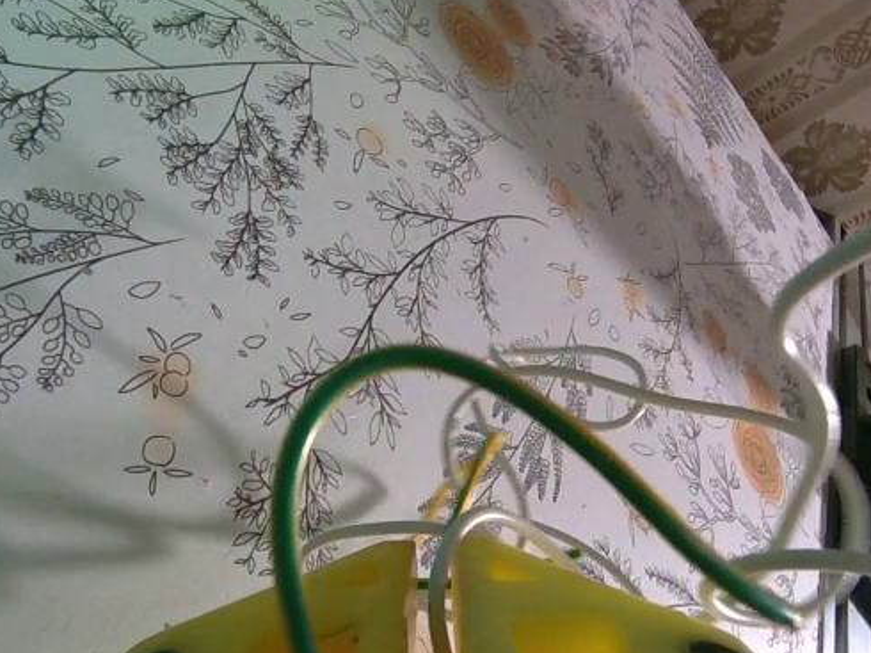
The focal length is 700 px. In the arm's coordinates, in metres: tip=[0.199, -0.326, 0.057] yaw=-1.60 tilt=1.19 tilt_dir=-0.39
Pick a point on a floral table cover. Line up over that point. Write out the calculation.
Floral table cover: pixel (192, 150)
Going straight down, the gripper lands at: (275, 623)
Gap right in the picture ≈ -0.035 m
Gap up in the picture ≈ 0.091 m
Picture right, in the arm's axes = (cos(yaw), sin(yaw)) = (cos(-1.60), sin(-1.60)) = (-0.029, -1.000)
Picture up, in the arm's axes = (-sin(yaw), cos(yaw)) = (1.000, -0.029)
Move = gap right · picture right + gap up · picture up = -0.035 · (-0.029, -1.000) + 0.091 · (1.000, -0.029) = (0.092, 0.032) m
Target = tip + move = (0.199, -0.326) + (0.092, 0.032) = (0.291, -0.294) m
Distance to move = √(0.092² + 0.032²) = 0.097 m
Lined up to begin with (within 0.02 m)? 0.097 ≥ 0.02, so no
